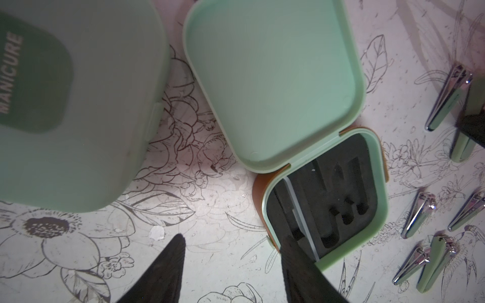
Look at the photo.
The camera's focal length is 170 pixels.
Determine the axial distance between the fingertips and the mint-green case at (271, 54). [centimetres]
6.8 cm from the fingertips.
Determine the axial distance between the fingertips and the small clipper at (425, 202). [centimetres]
7.8 cm from the fingertips.
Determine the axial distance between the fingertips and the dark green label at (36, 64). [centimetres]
1.4 cm from the fingertips.
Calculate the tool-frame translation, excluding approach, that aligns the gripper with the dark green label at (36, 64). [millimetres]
In the gripper frame, pointing the fingers straight at the dark green label at (36, 64) calls for a shift of 81 mm to the left and 86 mm up.
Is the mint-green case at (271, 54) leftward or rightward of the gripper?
Looks like right.
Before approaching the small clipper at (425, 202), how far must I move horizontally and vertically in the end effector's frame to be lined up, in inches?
The alignment correction needed for the small clipper at (425, 202) in the gripper's own frame is 8.2 in to the right and 1.8 in down.
